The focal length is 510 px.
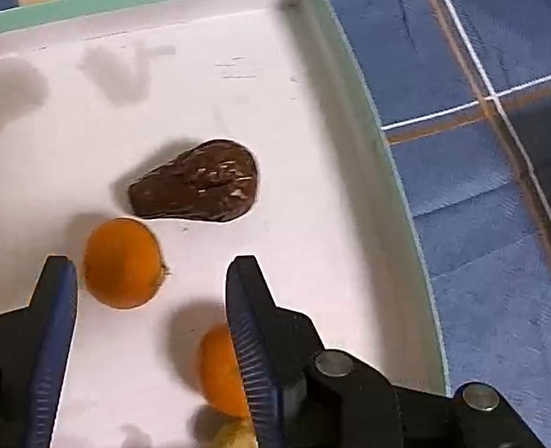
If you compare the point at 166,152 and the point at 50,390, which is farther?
the point at 166,152

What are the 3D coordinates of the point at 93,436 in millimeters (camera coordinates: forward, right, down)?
(183, -68, 90)

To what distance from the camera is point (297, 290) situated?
0.212 meters

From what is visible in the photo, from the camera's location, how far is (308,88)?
0.796 ft

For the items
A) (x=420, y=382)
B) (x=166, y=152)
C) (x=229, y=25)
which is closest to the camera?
(x=420, y=382)

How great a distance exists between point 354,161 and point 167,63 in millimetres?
104

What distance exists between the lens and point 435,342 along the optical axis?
18.6 cm

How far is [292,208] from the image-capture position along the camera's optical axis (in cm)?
22.2

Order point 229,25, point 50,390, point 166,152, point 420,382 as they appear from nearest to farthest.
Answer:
point 50,390
point 420,382
point 166,152
point 229,25

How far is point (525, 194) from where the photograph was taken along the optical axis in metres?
0.241

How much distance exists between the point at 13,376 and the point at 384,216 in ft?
0.558

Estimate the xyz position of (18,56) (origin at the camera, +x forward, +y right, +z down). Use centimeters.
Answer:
(22.9, -13.4, -8.8)

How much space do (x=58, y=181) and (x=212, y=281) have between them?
0.084m

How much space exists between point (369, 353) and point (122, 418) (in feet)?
0.341

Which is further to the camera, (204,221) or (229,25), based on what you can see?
(229,25)

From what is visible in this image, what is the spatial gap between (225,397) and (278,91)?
0.474ft

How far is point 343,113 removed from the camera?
233mm

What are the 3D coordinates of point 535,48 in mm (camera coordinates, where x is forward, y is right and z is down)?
(270, 169, -97)

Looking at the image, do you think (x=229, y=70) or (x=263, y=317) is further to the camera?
(x=229, y=70)

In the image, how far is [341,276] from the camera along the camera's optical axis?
8.50 inches

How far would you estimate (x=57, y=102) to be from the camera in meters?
0.225

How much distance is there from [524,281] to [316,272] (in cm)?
10.7

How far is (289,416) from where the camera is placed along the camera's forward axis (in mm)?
77
